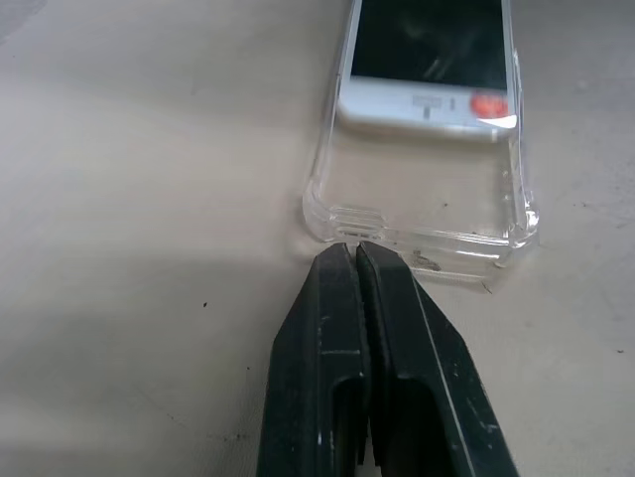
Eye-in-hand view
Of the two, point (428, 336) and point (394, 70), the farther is point (394, 70).
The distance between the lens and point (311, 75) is 13.8 centimeters.
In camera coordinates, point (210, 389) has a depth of 8.9 centimeters.
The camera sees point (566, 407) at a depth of 8.6 centimeters.
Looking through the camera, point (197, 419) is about 8.6 centimeters away.
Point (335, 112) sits 12.4 centimeters from the camera.
